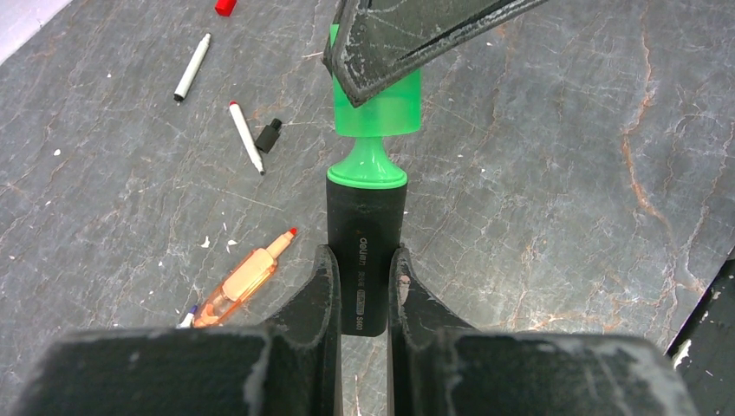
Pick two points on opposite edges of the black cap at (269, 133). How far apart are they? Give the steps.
Real size: about 3.4 cm
Opposite edges: (260, 149), (279, 120)
Size in the image = sqrt((279 - 260)^2 + (149 - 120)^2) = 35 px
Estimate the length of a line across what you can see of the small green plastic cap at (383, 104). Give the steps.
Real size: about 2.6 cm
Opposite edges: (334, 109), (421, 101)
Size in the image = sqrt((421 - 334)^2 + (109 - 101)^2) = 87 px
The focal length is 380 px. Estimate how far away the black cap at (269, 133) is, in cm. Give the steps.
Depth = focal length * real size / size in the image = 380 * 3.4 / 35 = 36.9 cm
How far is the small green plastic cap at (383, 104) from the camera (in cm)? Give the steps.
Depth = focal length * real size / size in the image = 380 * 2.6 / 87 = 11.4 cm
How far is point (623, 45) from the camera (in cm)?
35.3
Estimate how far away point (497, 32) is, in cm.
37.1
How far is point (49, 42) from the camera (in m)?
0.430
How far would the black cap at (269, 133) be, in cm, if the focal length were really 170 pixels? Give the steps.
Depth = focal length * real size / size in the image = 170 * 3.4 / 35 = 16.5 cm
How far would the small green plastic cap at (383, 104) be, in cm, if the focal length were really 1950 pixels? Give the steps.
Depth = focal length * real size / size in the image = 1950 * 2.6 / 87 = 58.3 cm
